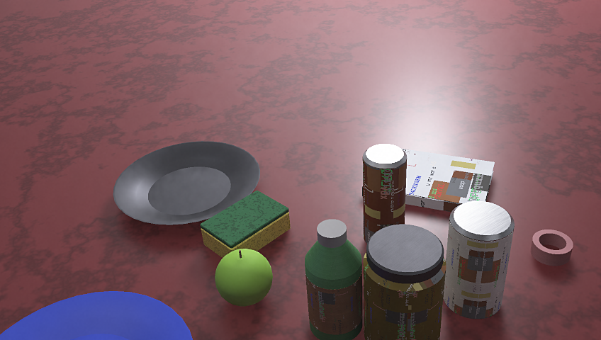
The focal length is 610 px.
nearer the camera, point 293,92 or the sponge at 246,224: The sponge at 246,224.
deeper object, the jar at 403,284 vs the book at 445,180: The book.
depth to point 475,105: 1.100 m.
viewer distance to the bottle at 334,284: 0.623 m.
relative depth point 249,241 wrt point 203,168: -0.191 m.
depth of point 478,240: 0.623 m.
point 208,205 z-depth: 0.895 m.
